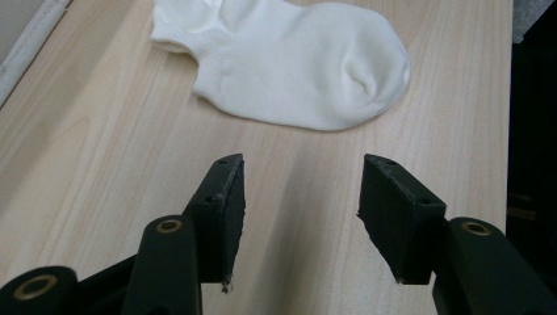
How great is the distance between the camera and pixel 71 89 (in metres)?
0.164

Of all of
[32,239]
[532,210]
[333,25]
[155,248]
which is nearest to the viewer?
[155,248]

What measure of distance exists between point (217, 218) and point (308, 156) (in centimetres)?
9.2

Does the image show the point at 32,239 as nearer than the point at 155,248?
No

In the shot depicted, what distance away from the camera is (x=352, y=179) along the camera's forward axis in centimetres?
15.4

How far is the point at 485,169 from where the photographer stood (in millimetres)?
157

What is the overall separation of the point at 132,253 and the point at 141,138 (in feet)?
0.200

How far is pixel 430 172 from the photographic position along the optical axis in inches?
6.15

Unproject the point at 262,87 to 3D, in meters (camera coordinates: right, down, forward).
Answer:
(-0.010, -0.041, 0.167)

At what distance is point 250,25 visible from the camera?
0.584 feet

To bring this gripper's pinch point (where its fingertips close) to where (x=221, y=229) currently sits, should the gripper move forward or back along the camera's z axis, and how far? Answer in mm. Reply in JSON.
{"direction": "back", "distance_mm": 41}

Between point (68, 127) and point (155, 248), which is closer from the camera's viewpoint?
point (155, 248)

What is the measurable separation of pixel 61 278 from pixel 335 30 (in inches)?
6.82

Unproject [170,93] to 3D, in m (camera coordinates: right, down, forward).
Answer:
(-0.063, -0.037, 0.166)

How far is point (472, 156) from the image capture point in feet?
0.523

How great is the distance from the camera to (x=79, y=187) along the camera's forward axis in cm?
14.9

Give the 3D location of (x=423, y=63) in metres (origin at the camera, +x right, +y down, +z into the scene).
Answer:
(0.090, -0.058, 0.176)

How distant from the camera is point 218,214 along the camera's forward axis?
0.072 metres

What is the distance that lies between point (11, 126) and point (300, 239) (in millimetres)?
170

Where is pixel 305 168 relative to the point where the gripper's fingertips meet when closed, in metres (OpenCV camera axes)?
(0.005, -0.002, 0.042)

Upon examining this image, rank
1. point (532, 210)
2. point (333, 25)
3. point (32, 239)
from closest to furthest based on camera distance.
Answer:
point (32, 239) < point (333, 25) < point (532, 210)

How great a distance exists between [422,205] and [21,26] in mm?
221

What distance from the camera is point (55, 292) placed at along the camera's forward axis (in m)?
0.051

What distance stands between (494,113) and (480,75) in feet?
0.085

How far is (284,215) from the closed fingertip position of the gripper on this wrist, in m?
0.041

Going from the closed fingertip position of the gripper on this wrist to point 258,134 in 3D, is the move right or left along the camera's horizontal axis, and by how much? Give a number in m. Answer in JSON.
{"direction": "left", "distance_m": 0.021}

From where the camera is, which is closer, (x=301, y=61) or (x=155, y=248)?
(x=155, y=248)
